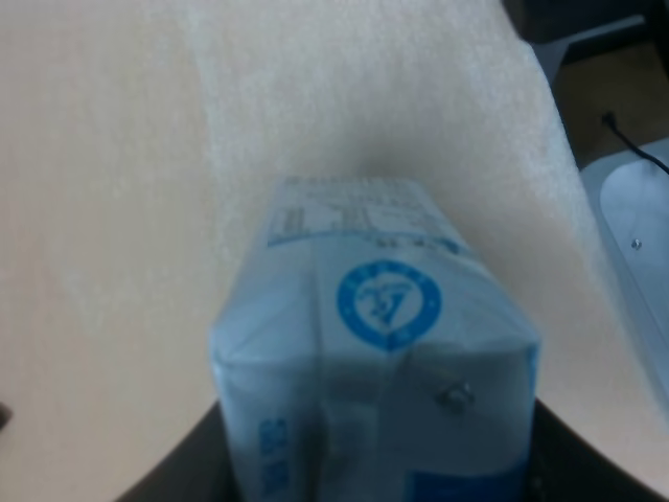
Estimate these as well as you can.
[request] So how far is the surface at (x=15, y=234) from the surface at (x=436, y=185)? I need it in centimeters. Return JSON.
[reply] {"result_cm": 27.2}
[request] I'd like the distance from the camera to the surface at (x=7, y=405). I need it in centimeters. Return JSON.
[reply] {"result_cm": 37.9}
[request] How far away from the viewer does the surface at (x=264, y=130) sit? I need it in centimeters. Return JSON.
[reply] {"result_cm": 42.6}
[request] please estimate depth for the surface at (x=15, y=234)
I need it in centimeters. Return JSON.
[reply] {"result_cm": 40.9}
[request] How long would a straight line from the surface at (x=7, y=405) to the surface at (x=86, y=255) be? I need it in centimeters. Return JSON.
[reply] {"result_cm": 9.9}
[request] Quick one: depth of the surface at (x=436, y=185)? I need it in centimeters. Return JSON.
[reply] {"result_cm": 41.3}
